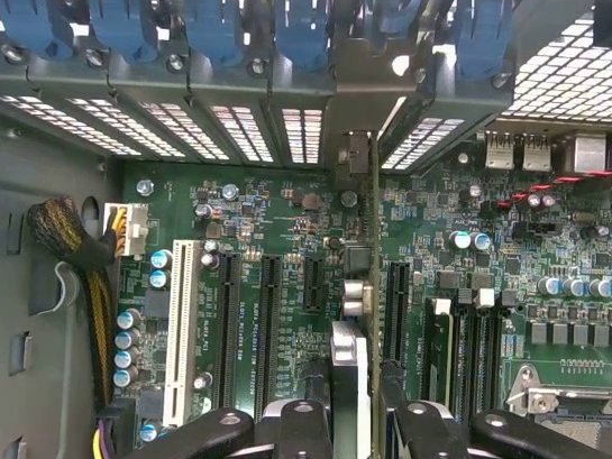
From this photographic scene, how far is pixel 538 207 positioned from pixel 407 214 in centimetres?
6.4

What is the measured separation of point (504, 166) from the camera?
0.664 feet

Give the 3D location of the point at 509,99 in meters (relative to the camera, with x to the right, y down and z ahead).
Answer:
(0.052, -0.033, 0.111)

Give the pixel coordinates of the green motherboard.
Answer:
(267,216)

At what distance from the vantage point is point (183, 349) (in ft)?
0.666

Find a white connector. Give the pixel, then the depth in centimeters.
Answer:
(177, 333), 20.4 centimeters

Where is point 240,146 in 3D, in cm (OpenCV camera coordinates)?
(-2.6, -3.3, 17.8)

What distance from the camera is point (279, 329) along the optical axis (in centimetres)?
21.6

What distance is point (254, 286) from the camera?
217mm

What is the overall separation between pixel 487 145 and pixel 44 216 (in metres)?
0.184

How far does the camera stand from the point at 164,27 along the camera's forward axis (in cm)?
10.9

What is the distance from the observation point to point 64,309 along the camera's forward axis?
18.5 centimetres

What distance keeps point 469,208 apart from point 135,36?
171 mm

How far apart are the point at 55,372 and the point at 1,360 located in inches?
1.32

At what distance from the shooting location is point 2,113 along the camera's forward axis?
13.7cm

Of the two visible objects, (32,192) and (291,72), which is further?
(32,192)

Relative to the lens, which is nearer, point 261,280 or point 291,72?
point 291,72

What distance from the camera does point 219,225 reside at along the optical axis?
21.8cm

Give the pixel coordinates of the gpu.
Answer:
(348,367)

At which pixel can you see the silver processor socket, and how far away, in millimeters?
(577,407), 210 millimeters

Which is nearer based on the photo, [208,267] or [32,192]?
[32,192]
